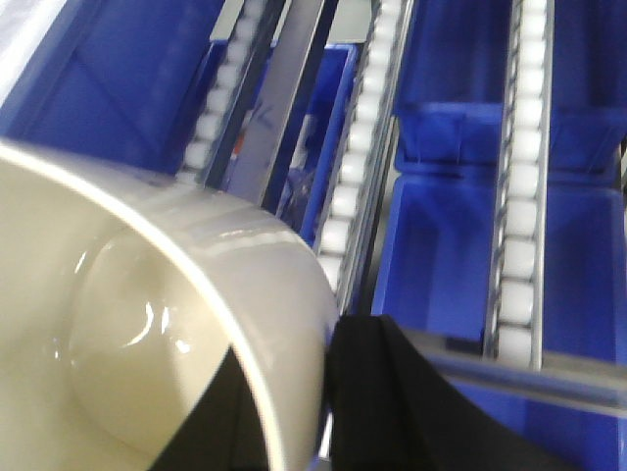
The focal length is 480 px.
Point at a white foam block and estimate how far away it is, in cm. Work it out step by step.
Pixel: (516, 293)
Endpoints: (515, 322), (518, 281)
Span in pixels = sqrt((518 - 515)^2 + (322 - 281)^2) = 41 px
Physical span: about 3.2 cm
Depth = focal length * physical span / span in pixels = 480 * 3.2 / 41 = 37.5 cm
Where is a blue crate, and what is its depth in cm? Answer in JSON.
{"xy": [589, 49], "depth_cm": 85.4}
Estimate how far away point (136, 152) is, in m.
0.47
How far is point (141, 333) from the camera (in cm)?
16.9
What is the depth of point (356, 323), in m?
0.11
